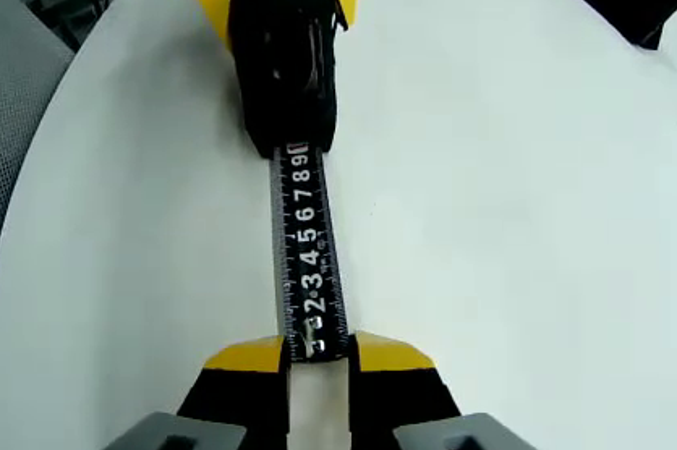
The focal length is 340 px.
> Grasp planning: width of the tape measure?
2.4 cm
> How far away from the viewer does the tape measure sit?
13.9 cm
